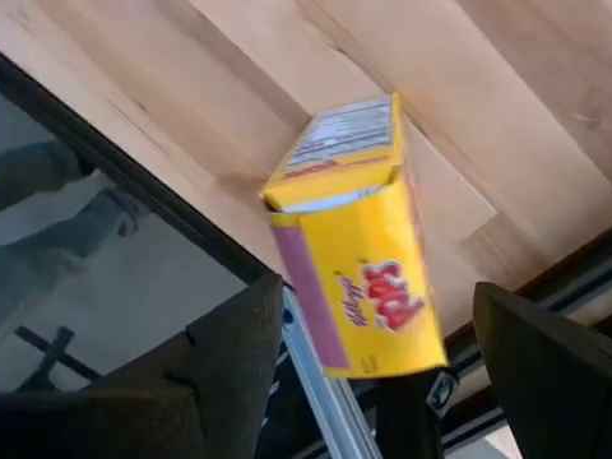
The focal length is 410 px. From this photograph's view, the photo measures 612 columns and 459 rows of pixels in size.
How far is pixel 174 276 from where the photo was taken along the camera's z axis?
52.19 inches

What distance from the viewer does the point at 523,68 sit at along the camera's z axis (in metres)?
0.192

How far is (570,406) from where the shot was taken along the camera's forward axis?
6.5 centimetres

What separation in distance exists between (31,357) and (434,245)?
72.31 inches

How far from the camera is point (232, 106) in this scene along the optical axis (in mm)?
229

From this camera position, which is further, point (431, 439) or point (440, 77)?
point (431, 439)

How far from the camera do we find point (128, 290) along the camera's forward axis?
1391 millimetres

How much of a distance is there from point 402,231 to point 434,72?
126mm

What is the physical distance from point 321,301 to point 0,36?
0.239m

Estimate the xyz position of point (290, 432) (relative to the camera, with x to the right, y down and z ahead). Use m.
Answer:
(-0.012, 0.164, 0.334)

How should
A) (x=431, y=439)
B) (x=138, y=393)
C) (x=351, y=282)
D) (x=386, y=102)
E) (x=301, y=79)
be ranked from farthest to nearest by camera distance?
(x=431, y=439) > (x=301, y=79) > (x=386, y=102) > (x=351, y=282) > (x=138, y=393)

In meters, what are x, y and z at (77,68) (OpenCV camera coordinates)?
(-0.125, -0.088, 0.237)

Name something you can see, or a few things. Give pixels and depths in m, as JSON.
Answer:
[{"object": "yellow box", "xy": [358, 242], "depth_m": 0.112}]

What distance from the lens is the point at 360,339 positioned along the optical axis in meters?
0.126

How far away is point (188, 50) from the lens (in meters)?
0.220

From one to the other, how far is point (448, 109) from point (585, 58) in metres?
0.066

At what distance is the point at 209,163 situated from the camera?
0.813 ft

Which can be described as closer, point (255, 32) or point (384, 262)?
point (384, 262)
